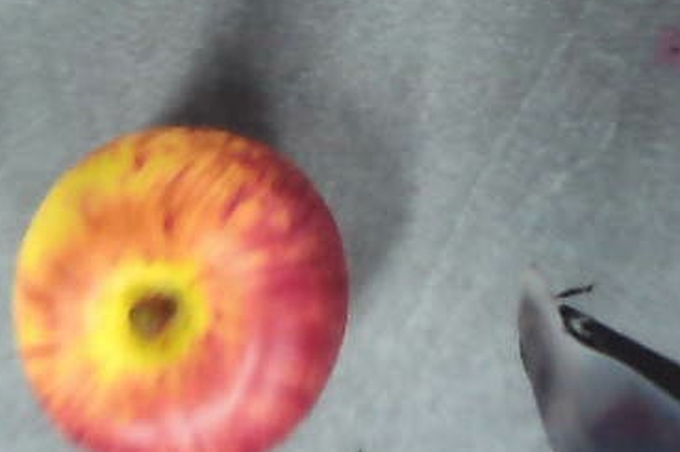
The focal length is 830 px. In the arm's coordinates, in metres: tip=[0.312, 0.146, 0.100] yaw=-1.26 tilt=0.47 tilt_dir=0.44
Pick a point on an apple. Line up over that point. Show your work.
Apple: at (180, 297)
Spot straight below the gripper: (244, 299)
Error right in the image ≈ -0.013 m
Error up in the image ≈ 0.000 m
Image right, in the arm's axes = (cos(yaw), sin(yaw)) = (cos(-1.26), sin(-1.26)) = (0.306, -0.952)
Image up, in the arm's axes = (-sin(yaw), cos(yaw)) = (0.952, 0.306)
Move = error right × image right + error up × image up = -0.013 × (0.306, -0.952) + 0.000 × (0.952, 0.306) = (-0.004, 0.012) m
Target = tip + move = (0.312, 0.146) + (-0.004, 0.012) = (0.308, 0.158) m
Distance to move = √((-0.004)² + 0.012²) = 0.013 m
Lined up before moving (within 0.02 m)? 0.013 < 0.02, so yes
